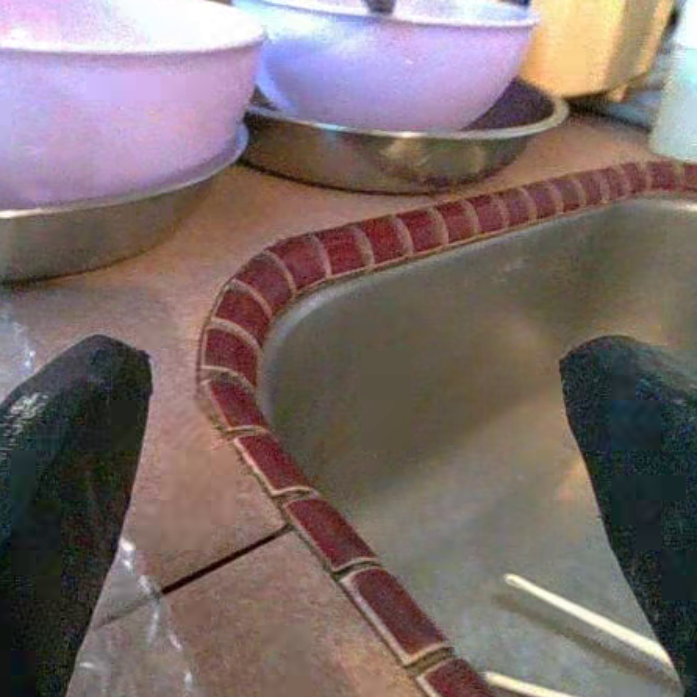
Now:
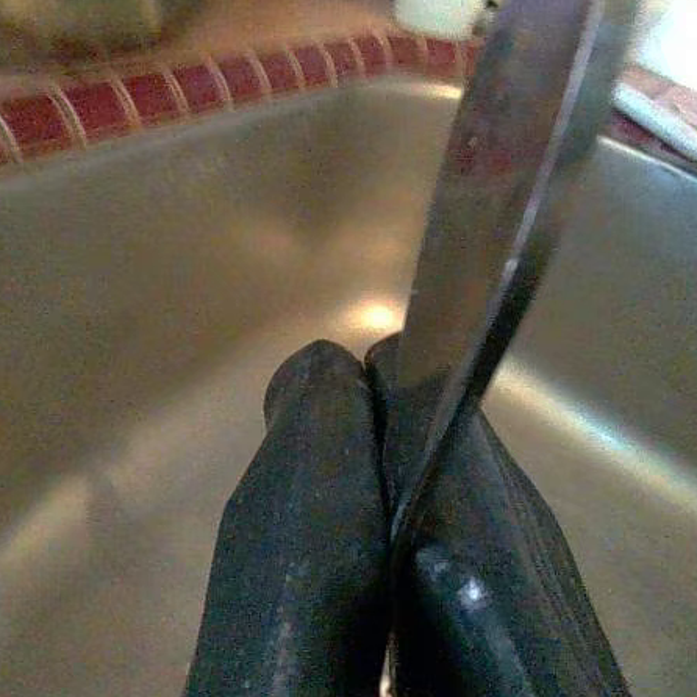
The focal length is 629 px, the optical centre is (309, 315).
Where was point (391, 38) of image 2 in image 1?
[650, 165]
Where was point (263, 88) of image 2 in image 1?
[557, 206]
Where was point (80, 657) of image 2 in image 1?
hidden
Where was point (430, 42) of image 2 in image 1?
[685, 167]
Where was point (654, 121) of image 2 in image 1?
out of view
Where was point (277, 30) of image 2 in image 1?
[563, 162]
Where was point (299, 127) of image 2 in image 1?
[578, 235]
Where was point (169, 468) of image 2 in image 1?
[453, 506]
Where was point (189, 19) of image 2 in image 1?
[514, 158]
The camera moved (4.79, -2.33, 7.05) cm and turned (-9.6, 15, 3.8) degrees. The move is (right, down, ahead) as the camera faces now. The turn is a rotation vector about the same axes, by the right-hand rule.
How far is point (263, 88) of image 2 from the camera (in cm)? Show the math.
In image 1: (557, 206)
Lens distortion: small
Without the rotation = (557, 206) rotated by (9.6, -15, -3.8) degrees = (376, 93)
Shift in x = 376 - 263 = 113 px
Pixels from centre = 376 - 309 = 67 px
Depth = (focal length * move right - pixels from centre * move ahead) / shift = (629 * 4.79 - 67 * 7.05) / 113 = (3012.91 - 472.35) / 113 = 2540.56 / 113 = 22.5 cm
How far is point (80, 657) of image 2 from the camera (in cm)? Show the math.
In image 1: hidden, so can't triangulate
Estimated depth ≈ 21.3 cm
